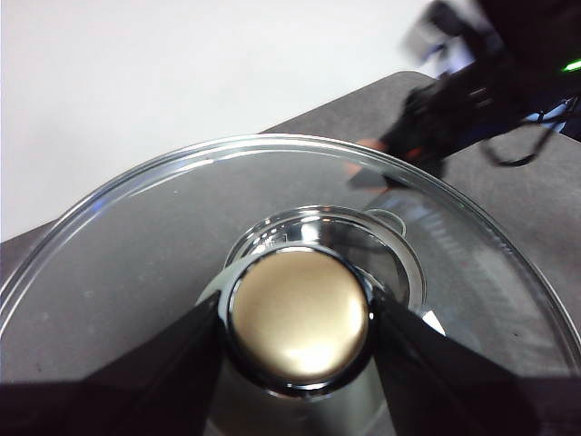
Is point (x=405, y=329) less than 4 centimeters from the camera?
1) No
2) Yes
1
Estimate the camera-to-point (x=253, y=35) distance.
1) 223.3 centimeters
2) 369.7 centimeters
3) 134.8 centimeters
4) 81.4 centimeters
4
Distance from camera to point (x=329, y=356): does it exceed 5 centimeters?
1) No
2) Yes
2
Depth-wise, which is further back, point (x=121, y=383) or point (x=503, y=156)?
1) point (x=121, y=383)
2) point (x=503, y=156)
2
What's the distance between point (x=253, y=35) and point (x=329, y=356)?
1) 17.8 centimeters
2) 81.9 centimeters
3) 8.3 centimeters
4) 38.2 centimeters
2
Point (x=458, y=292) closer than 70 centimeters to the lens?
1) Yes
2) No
1
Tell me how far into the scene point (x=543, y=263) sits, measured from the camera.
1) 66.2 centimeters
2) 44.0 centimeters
1
